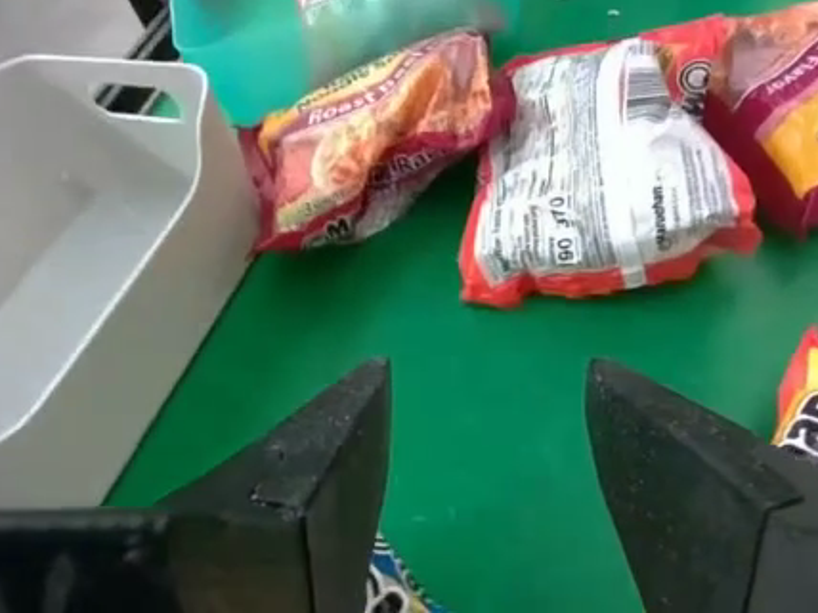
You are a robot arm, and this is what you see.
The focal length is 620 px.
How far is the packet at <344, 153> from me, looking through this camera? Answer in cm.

around 25.5 cm

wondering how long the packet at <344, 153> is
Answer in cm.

around 12.3 cm

